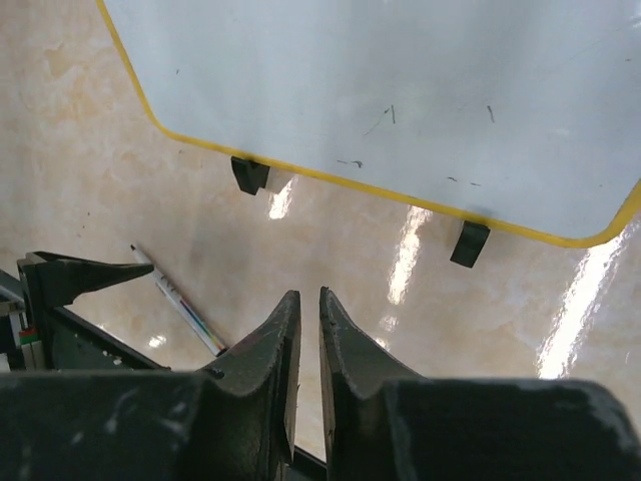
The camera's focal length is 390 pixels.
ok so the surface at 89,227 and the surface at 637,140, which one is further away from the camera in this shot The surface at 89,227.
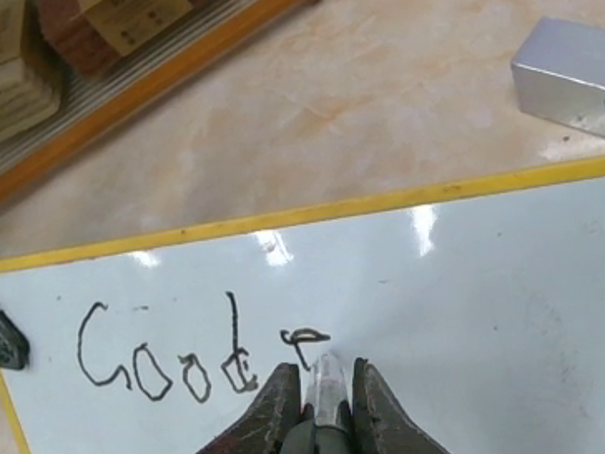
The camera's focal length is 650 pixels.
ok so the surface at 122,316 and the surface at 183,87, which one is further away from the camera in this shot The surface at 183,87.
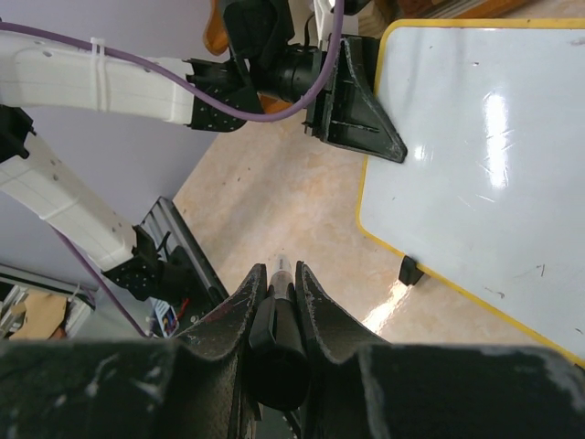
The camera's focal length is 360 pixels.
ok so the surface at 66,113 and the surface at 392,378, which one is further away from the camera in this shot The surface at 66,113.
